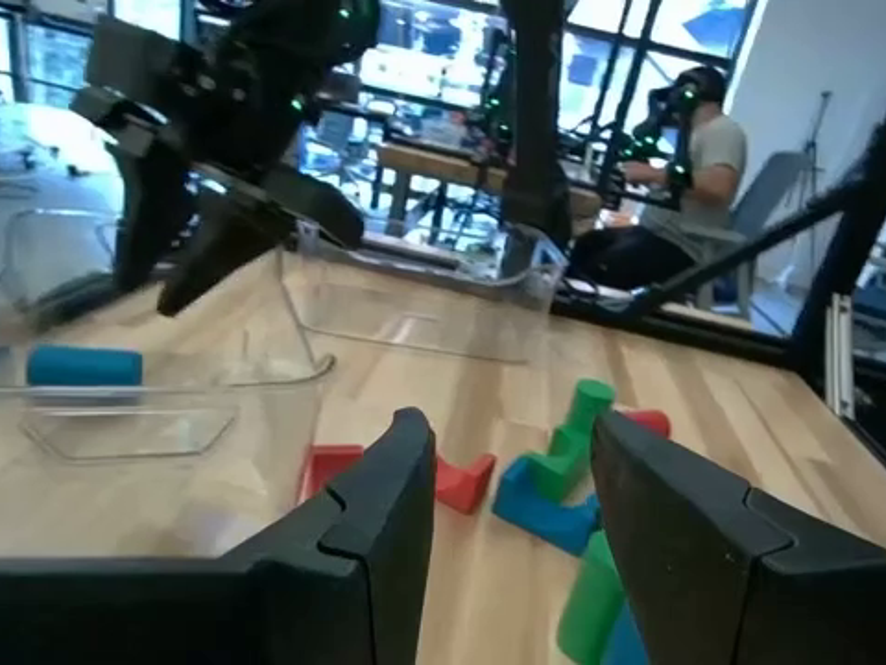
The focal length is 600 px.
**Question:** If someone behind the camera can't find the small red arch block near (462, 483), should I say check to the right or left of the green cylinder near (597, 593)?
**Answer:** left

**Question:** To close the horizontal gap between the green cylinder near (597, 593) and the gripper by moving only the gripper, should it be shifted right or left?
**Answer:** right

